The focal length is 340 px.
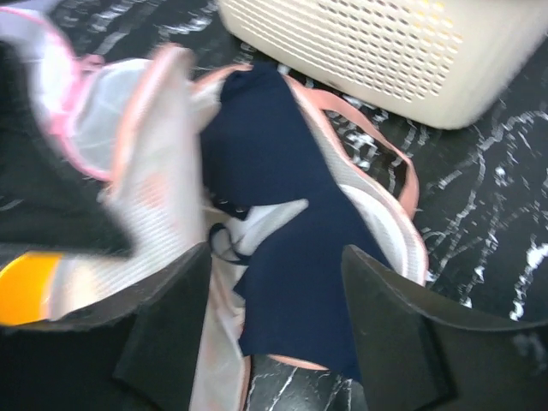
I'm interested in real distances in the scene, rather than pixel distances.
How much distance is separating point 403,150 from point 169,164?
24.3cm

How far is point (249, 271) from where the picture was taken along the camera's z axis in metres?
0.29

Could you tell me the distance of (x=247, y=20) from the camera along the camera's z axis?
1.223ft

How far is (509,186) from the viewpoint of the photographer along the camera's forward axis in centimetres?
32.1

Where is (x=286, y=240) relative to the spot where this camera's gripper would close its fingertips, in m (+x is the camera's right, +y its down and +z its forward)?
(0.010, 0.008, 0.150)

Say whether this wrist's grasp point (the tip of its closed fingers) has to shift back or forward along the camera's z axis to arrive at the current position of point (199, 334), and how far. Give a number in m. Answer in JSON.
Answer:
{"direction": "back", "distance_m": 0.021}

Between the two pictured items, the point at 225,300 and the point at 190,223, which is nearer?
the point at 190,223

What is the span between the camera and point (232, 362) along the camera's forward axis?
0.897ft

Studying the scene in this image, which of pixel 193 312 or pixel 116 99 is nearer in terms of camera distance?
pixel 193 312

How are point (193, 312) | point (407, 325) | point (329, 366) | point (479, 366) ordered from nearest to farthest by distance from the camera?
1. point (479, 366)
2. point (407, 325)
3. point (193, 312)
4. point (329, 366)

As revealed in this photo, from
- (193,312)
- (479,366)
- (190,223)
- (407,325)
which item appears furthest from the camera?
(190,223)

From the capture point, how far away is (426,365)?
6.7 centimetres

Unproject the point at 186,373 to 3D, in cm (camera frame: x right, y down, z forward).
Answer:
(-3.0, 5.5, 11.1)

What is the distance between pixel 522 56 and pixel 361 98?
14.5 centimetres

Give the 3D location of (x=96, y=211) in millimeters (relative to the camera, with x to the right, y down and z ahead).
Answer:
(-99, 1, 183)

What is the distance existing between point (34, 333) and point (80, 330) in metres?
0.02

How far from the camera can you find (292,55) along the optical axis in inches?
14.52

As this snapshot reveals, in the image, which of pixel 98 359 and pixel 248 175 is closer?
pixel 98 359

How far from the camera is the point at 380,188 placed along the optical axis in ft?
0.99

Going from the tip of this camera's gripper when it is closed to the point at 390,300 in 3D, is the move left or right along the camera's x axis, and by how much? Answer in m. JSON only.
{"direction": "right", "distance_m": 0.032}

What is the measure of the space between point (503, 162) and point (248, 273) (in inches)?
10.75

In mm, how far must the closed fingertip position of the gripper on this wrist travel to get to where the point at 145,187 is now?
104

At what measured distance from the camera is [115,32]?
474 millimetres

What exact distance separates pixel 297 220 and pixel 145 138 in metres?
0.15

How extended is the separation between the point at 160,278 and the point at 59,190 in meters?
0.11

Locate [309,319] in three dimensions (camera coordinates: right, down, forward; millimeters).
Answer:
(26, 90, 271)

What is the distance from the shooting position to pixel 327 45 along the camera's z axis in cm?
32.0
